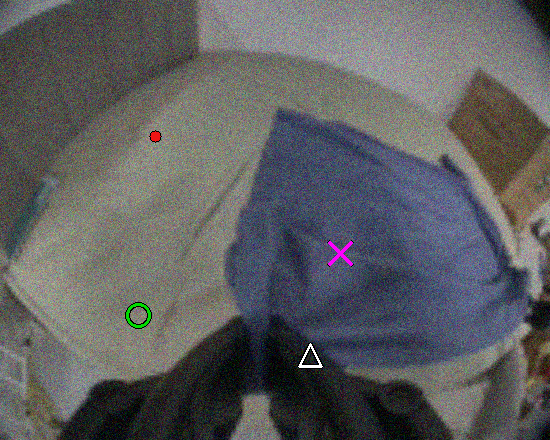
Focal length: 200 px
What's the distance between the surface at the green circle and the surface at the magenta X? Roughly 201 mm
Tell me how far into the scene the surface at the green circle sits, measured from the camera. Roughly 123 mm
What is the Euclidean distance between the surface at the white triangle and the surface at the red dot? Roughly 338 mm
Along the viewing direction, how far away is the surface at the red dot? Roughly 256 mm
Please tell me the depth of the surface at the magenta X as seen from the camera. Roughly 194 mm
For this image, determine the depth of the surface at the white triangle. Roughly 60 mm
